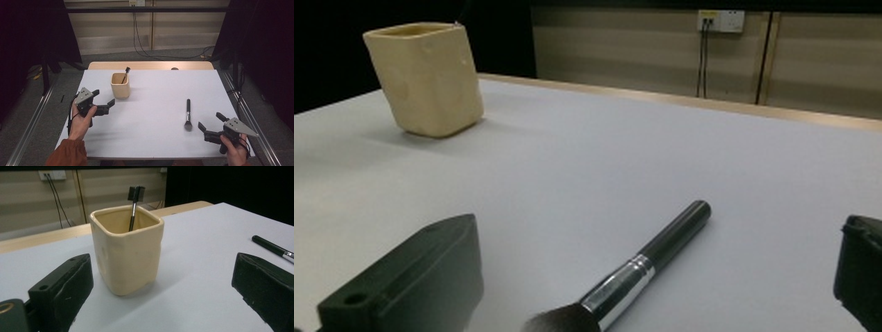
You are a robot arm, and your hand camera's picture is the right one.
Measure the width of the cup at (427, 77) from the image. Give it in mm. 98 mm
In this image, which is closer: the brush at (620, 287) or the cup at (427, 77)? the brush
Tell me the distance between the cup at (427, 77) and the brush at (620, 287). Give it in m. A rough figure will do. 0.32 m
